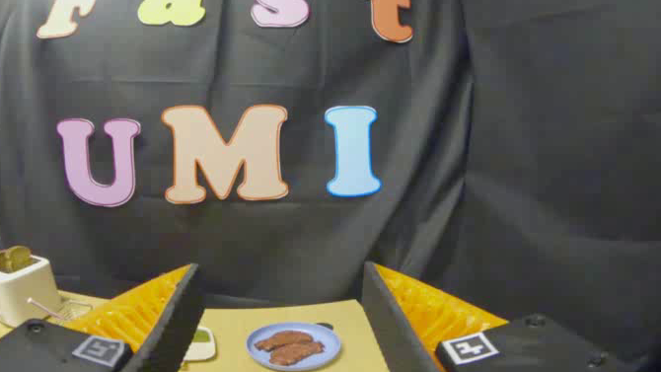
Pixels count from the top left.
pixel (465, 85) to pixel (422, 18) straight line (inches): 11.9
dist pixel (296, 154) to pixel (270, 153) (inches): 2.9
distance camera to pixel (270, 153) (inches): 35.5
pixel (488, 171) / pixel (405, 257) distance (inches): 15.1
more remote of pixel (499, 34) and pixel (422, 18): pixel (422, 18)
depth to pixel (405, 257) (inches): 37.7
camera depth of pixel (296, 154) (inches): 36.2
distance camera to pixel (465, 85) (inches): 37.0
